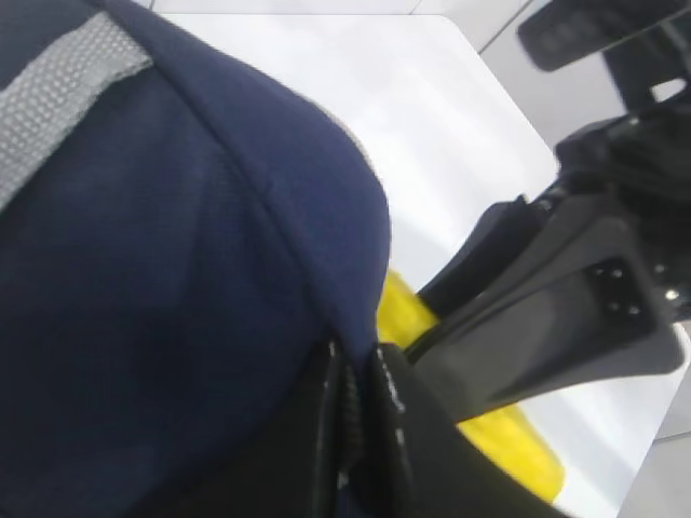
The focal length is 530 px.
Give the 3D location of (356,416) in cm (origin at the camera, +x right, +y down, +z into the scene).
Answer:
(0.2, 3.2, 9.8)

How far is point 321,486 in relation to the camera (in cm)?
6.8

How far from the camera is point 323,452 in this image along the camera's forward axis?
0.249ft

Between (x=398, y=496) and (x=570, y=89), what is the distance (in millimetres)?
815

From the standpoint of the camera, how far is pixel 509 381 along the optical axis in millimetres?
172

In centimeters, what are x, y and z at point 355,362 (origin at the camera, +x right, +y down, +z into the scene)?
(0.2, 2.4, 10.7)

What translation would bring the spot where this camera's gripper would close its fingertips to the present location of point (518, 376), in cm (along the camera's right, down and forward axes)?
(5.3, 0.9, 5.3)

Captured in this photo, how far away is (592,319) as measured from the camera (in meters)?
0.178

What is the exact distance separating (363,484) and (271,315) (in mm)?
40

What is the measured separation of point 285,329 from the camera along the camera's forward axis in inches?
4.61

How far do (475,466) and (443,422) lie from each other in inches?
0.49

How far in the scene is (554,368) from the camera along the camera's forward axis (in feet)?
0.576

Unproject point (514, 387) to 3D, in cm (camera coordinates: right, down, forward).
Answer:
(5.5, 4.8, 17.3)

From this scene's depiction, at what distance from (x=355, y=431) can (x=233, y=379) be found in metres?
0.036

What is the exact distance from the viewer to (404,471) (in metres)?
0.070

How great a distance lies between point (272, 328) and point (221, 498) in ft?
0.183

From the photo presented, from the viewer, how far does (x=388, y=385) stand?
3.71 inches

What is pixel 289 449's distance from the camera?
0.075 m
